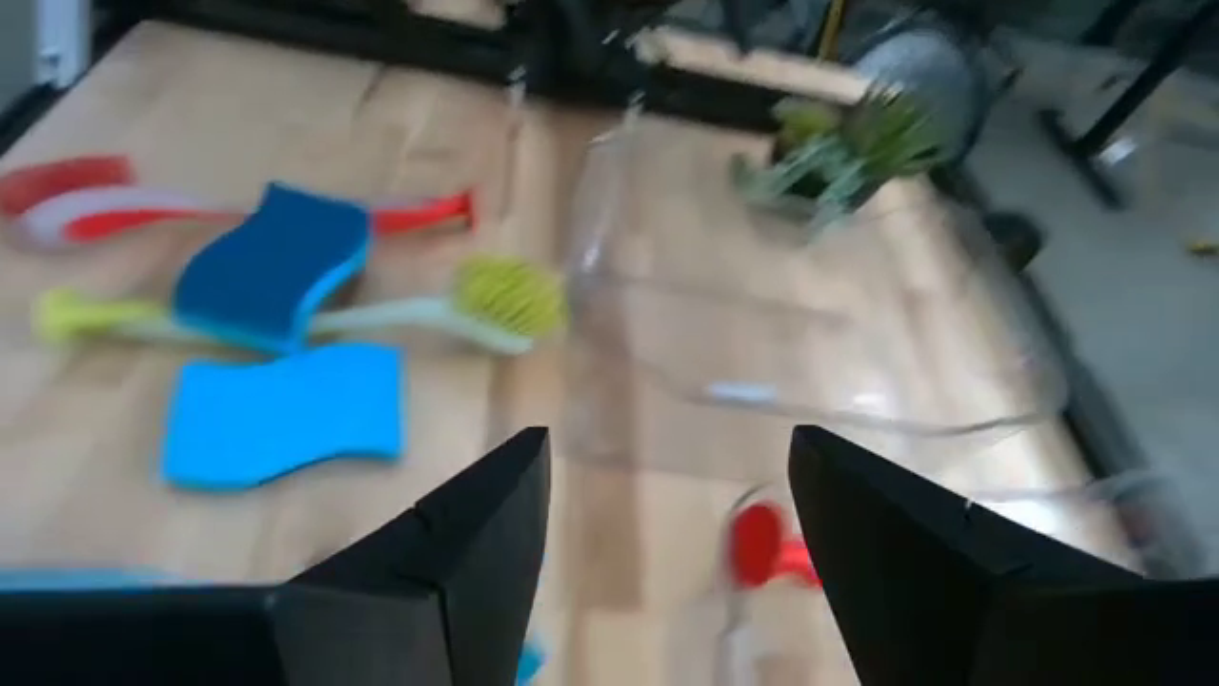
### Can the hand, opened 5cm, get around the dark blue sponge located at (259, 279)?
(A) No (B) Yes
A

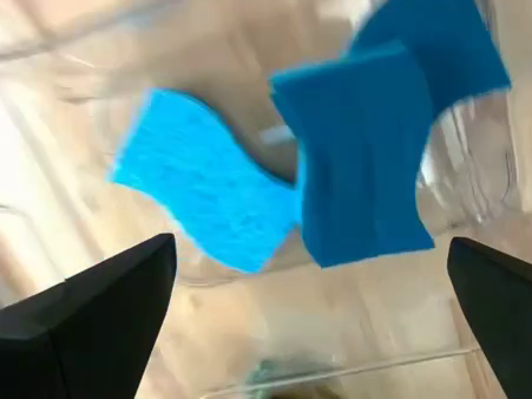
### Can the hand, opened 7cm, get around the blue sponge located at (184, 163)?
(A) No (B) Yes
B

